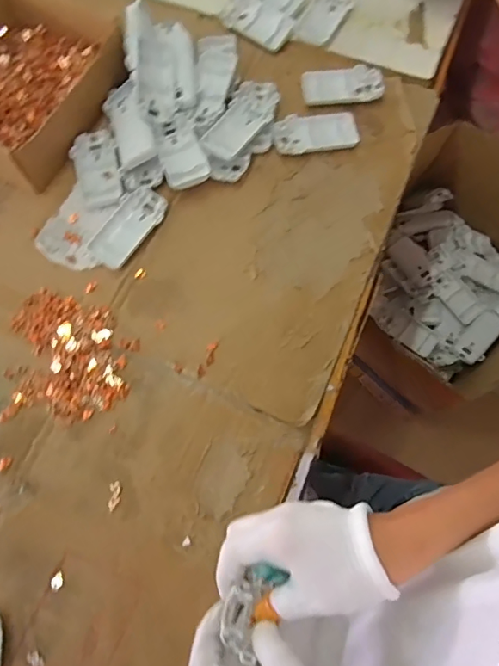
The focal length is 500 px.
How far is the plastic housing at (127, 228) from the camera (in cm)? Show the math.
Edges: (157, 193), (97, 262)
Physical size ≈ 10.0 cm
Size in pixels = √((157 - 97)² + (262 - 193)²) = 91 px
Distance = focal length · physical size / size in pixels = 500 · 10.0 / 91 = 54.9 cm
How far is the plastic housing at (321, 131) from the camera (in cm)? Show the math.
Edges: (272, 137), (358, 132)
Physical size ≈ 10.0 cm
Size in pixels = √((358 - 272)² + (137 - 132)²) = 86 px
Distance = focal length · physical size / size in pixels = 500 · 10.0 / 86 = 58.1 cm
